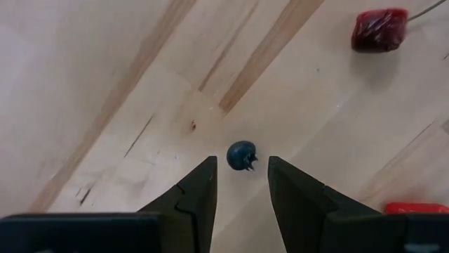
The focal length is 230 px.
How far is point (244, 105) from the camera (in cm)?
11.4
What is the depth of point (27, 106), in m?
0.108
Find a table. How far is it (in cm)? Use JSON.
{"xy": [105, 83], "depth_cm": 10.7}
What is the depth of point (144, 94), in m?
0.110
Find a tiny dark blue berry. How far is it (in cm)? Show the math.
Position in the image: (241, 154)
Edge pixels: (242, 140), (242, 170)
Size in pixels = 170 − 140 = 30 px
Actual size ≈ 1.5 cm
Depth = focal length × actual size ÷ size in pixels = 230 × 1.5 ÷ 30 = 11.5 cm
